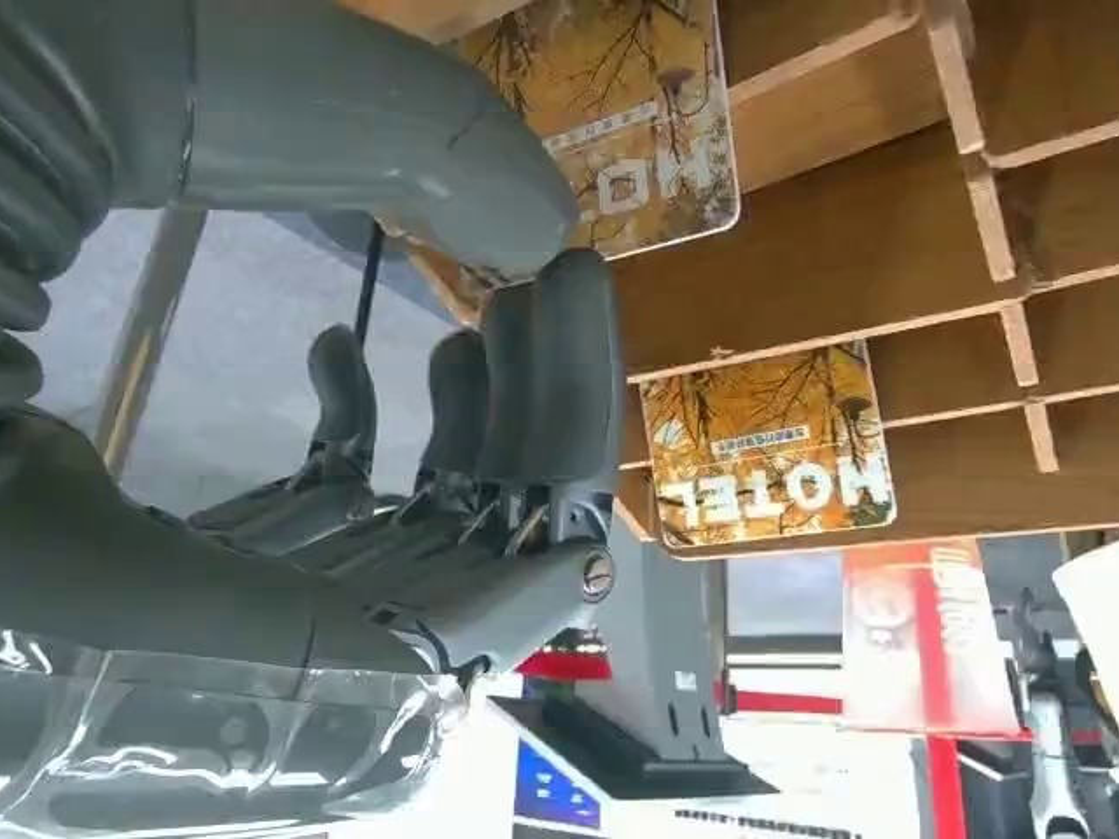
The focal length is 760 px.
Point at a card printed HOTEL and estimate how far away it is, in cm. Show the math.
Pixel: (768, 446)
Opposite edges: (651, 472), (884, 432)
Size in the image = sqrt((884 - 651)^2 + (472 - 432)^2) = 236 px
Real size: about 5.5 cm
Depth = focal length * real size / size in the image = 760 * 5.5 / 236 = 17.7 cm
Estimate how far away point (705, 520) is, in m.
0.18
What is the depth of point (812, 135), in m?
0.15
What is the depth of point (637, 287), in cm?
18.1
